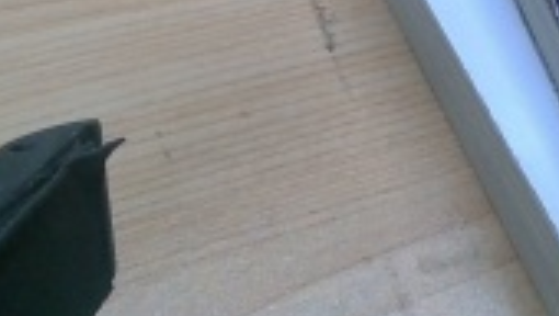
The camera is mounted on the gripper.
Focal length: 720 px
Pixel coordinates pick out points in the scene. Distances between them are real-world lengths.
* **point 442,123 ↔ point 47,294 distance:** 10 cm
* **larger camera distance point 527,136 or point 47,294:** Point 527,136
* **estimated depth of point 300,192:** 15 cm
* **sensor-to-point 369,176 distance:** 15 cm
